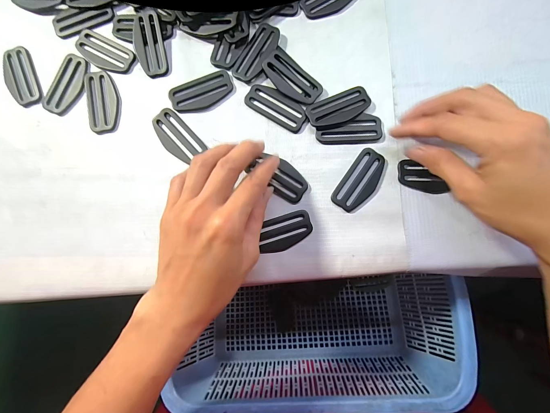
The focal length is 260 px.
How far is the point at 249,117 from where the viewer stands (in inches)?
9.73

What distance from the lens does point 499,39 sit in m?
0.242

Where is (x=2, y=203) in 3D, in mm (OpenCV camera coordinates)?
(-255, -3, 247)

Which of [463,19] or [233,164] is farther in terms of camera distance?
[463,19]

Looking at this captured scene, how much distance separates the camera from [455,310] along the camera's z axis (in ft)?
0.968

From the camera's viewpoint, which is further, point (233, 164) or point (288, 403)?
point (288, 403)

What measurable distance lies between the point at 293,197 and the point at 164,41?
7.70 inches

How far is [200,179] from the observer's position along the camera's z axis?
0.182 metres

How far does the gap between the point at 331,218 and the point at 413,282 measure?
0.210 meters

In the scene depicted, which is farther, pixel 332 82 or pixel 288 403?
pixel 288 403

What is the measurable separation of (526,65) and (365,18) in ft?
0.506

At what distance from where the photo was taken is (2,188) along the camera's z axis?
0.818ft

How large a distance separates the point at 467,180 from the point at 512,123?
40mm

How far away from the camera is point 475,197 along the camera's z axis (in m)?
0.174

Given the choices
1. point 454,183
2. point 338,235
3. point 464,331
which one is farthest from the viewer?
point 464,331

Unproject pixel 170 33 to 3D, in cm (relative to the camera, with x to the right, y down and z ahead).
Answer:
(-10.2, -16.9, 25.7)

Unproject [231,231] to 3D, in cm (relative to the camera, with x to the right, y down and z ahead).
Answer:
(-2.7, 1.6, 16.7)

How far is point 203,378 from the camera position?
0.338m

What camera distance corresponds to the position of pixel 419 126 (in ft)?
0.643

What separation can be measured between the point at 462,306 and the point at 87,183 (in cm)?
41.0

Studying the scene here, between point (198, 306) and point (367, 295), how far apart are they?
312 millimetres

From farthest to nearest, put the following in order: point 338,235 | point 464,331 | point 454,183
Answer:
1. point 464,331
2. point 338,235
3. point 454,183

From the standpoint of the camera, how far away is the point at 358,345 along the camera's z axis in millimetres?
384
